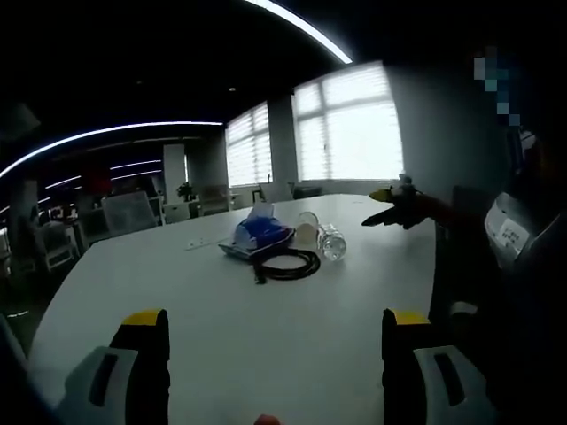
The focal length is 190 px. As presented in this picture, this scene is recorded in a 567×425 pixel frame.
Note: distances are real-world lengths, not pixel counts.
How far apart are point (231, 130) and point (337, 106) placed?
326.2 centimetres

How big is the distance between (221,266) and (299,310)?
0.215 metres

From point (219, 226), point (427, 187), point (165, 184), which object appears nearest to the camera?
point (219, 226)

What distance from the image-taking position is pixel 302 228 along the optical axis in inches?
20.53

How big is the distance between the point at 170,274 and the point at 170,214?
288.7 cm

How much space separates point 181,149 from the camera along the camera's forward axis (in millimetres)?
5300

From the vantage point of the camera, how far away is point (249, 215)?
1.593 ft

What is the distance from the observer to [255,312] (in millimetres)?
234

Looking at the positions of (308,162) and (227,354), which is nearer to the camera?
(227,354)

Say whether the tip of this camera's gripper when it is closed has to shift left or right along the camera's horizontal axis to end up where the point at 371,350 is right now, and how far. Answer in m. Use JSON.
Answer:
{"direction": "right", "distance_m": 0.096}

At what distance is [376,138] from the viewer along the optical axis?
2039mm

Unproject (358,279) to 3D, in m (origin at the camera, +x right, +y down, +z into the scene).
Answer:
(0.132, 0.097, 0.294)

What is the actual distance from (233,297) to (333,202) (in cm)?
113.4

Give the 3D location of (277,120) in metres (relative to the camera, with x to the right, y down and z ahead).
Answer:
(-0.078, -2.032, 3.337)

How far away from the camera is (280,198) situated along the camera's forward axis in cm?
235.4

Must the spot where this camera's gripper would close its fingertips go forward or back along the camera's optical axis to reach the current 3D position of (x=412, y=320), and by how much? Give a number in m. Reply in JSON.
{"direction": "back", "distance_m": 0.051}

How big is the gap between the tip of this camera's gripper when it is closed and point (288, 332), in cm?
10.4

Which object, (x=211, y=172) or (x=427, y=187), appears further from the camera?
(x=211, y=172)

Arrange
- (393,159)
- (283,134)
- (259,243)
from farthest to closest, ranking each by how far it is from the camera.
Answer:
(283,134), (393,159), (259,243)

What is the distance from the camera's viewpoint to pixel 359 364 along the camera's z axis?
13.1 centimetres

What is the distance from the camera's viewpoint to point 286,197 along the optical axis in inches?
95.42

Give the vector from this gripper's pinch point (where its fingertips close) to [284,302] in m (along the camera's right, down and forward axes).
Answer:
(0.007, 0.064, 0.129)

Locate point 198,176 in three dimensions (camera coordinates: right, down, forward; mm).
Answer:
(-2815, -1559, 5735)

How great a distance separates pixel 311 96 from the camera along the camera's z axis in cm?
264.8

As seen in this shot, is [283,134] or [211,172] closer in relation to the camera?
[283,134]

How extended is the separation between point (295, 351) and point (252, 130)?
4.500 metres

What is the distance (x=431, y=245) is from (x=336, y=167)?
2484 mm
